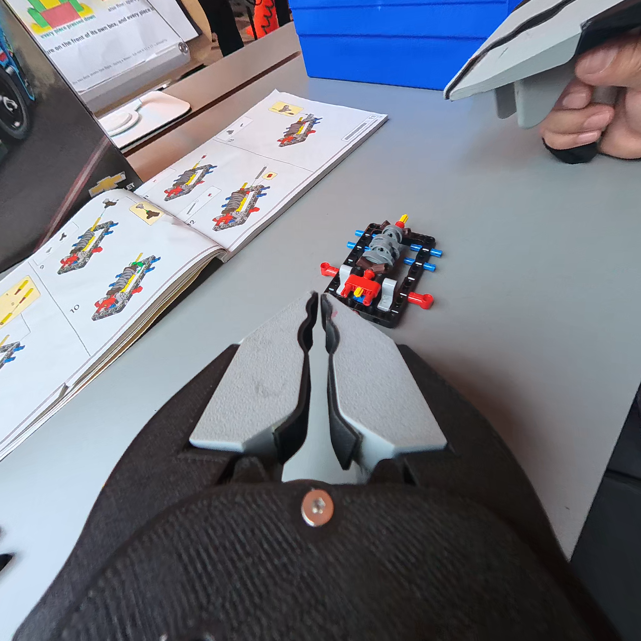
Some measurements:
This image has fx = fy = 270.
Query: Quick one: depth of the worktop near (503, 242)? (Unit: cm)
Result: Close to 20.9 cm.
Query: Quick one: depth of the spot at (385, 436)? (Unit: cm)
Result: Close to 6.6 cm.
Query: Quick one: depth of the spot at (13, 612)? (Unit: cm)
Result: Close to 13.7 cm.
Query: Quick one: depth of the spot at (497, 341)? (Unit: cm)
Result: Close to 17.0 cm.
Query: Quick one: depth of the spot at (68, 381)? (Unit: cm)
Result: Close to 19.7 cm.
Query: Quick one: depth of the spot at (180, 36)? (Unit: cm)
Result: Close to 36.7 cm.
